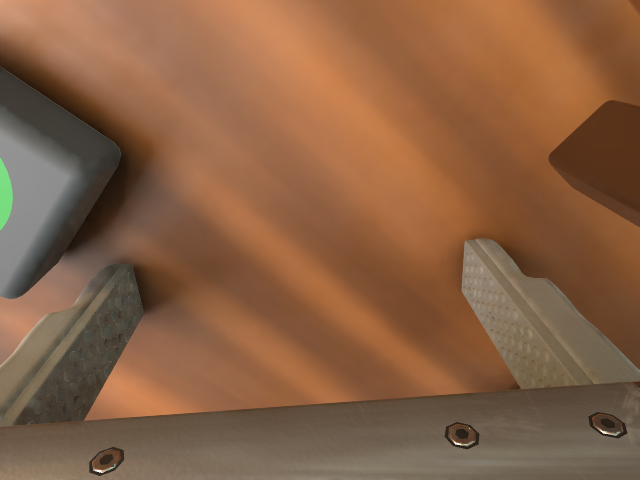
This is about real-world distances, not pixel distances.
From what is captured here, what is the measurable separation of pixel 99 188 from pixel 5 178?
0.024 m

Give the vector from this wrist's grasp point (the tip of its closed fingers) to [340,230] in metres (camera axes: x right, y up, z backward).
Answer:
(0.013, 0.016, 0.007)

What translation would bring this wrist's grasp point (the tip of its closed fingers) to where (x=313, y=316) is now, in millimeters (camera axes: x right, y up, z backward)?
(4, -15, -7)

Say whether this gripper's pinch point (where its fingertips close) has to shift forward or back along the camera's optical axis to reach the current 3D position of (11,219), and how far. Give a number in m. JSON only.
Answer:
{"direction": "back", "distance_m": 0.041}

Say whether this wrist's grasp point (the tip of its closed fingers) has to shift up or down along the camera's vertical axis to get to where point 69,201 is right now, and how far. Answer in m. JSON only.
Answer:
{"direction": "up", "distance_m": 0.023}

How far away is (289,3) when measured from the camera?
12.9 centimetres

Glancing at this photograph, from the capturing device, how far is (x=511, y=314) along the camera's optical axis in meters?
0.122

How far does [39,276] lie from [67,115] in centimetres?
4.7

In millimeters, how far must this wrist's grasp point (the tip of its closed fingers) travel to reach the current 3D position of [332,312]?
18

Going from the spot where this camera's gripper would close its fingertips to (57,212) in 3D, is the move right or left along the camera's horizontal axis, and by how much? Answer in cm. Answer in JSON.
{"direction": "left", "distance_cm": 6.1}

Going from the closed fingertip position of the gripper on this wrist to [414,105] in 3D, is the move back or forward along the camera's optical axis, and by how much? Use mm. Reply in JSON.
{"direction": "back", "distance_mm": 22}

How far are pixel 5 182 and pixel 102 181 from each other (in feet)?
0.075

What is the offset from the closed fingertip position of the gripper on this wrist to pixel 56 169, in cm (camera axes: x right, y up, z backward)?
(-5.8, 3.0, 4.6)

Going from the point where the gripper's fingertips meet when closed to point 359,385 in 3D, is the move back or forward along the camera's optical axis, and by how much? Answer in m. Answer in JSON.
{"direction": "forward", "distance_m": 0.020}

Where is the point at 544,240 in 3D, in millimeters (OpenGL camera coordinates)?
(76, 0, -161)

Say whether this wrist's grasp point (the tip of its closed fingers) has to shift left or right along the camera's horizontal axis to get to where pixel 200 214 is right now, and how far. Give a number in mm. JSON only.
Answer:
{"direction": "left", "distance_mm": 32}

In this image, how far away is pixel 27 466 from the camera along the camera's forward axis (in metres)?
0.067

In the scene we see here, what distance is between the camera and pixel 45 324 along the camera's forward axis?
0.125 metres

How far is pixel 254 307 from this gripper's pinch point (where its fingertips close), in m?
0.020

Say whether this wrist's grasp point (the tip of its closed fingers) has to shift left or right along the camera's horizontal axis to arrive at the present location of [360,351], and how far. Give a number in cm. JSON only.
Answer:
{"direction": "right", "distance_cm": 2.2}
